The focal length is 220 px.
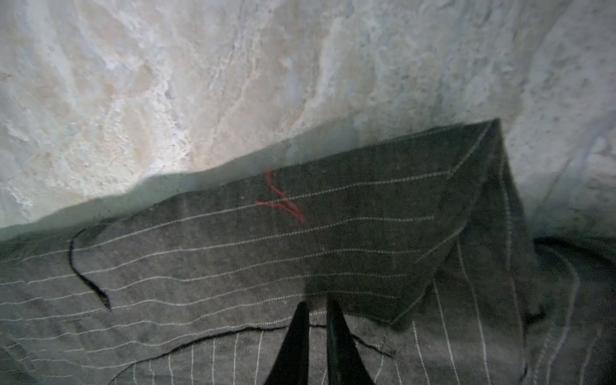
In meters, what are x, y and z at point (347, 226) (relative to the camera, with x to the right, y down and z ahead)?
(0.011, 0.012, 0.074)

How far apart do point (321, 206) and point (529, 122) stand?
7.0 cm

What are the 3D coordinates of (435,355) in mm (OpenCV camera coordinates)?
(49, 63, 87)

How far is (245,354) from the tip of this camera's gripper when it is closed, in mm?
45

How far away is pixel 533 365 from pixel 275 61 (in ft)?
0.449

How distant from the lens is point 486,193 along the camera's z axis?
0.200ft

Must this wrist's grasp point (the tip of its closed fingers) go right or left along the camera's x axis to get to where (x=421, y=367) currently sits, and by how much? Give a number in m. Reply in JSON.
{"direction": "right", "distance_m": 0.046}

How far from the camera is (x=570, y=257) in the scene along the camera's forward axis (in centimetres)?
6.5

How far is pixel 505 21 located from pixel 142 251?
0.493 ft

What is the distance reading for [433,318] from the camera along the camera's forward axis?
0.081 metres

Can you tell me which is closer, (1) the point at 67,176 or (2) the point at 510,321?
(2) the point at 510,321

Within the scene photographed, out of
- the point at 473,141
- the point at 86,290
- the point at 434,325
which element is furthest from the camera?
the point at 86,290

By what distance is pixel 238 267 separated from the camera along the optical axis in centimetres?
8.9

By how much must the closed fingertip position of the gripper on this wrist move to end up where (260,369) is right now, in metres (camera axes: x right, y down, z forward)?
(-0.027, 0.036, 0.016)

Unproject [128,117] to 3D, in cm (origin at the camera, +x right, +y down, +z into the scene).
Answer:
(-8.7, -3.1, 10.0)

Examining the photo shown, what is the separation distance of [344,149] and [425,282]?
0.053 m

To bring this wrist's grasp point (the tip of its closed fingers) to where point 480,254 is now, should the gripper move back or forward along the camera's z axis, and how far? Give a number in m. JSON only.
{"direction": "back", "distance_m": 0.028}

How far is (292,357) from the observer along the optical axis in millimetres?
64

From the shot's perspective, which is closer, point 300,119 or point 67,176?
point 300,119

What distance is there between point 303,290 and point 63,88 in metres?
0.144

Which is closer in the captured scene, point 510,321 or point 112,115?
point 510,321

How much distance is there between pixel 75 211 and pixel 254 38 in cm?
14.2

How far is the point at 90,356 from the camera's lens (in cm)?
12.7

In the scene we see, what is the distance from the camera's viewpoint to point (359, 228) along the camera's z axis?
73mm

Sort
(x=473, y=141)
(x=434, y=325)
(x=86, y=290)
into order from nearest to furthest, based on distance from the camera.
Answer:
(x=473, y=141), (x=434, y=325), (x=86, y=290)

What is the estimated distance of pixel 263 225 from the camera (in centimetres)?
8.2

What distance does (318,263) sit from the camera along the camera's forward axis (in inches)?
3.29
